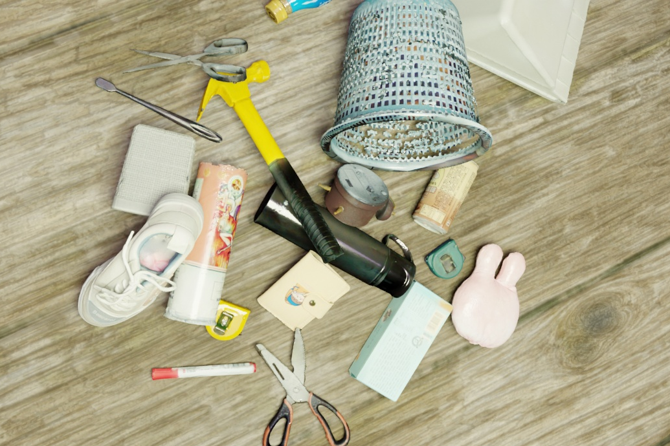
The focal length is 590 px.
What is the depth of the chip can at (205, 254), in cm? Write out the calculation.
Opposite edges: (224, 164), (189, 323)
True span across the line of sight ~ 22.2 cm
Span in pixels = sqrt((224 - 189)**2 + (323 - 164)**2) = 163 px
Depth = focal length * true span / span in pixels = 590 * 22.2 / 163 = 80.4 cm
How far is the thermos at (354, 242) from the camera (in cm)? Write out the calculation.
Opposite edges: (262, 200), (413, 276)
True span across the line of sight ~ 24.8 cm
Span in pixels = sqrt((413 - 262)**2 + (276 - 200)**2) = 169 px
Depth = focal length * true span / span in pixels = 590 * 24.8 / 169 = 86.6 cm
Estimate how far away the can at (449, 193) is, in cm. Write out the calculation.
Opposite edges: (469, 161), (432, 231)
True span across the line of sight ~ 12.2 cm
Span in pixels = sqrt((469 - 432)**2 + (231 - 161)**2) = 79 px
Depth = focal length * true span / span in pixels = 590 * 12.2 / 79 = 91.1 cm
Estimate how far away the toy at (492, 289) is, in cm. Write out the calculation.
Opposite edges: (488, 244), (488, 348)
True span across the line of sight ~ 16.3 cm
Span in pixels = 348 - 244 = 104 px
Depth = focal length * true span / span in pixels = 590 * 16.3 / 104 = 92.5 cm
